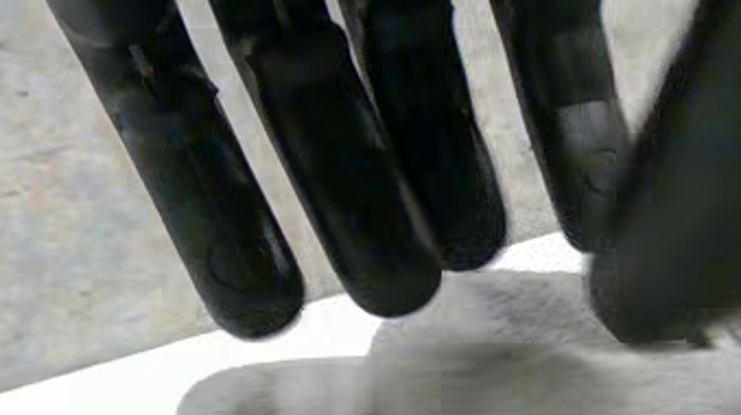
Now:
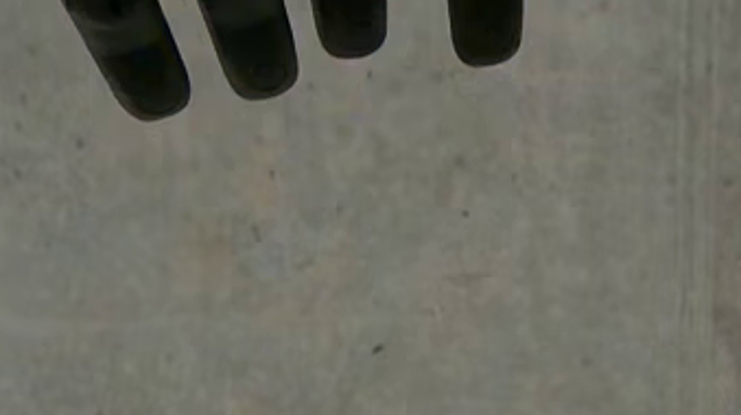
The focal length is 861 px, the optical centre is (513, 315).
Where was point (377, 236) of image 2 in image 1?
out of view
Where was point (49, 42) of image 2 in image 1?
out of view
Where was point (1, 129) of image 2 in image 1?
out of view
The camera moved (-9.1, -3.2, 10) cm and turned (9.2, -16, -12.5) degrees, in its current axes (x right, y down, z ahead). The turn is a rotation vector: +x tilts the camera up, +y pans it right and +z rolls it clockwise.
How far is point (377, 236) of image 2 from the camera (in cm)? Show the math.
In image 1: out of view, so can't triangulate
Estimated depth ≈ 50.5 cm
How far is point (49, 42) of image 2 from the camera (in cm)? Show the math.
In image 1: out of view, so can't triangulate
Estimated depth ≈ 45.4 cm
